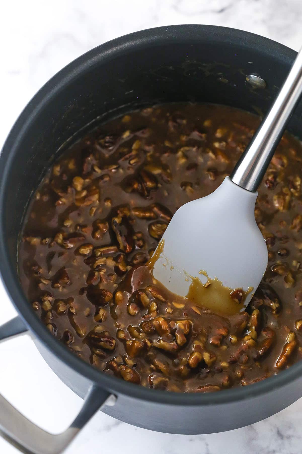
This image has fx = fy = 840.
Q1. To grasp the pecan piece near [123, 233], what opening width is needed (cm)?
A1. Best guess: 1.0 cm.

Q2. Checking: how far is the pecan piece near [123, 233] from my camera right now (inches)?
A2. 19.3 in or so.

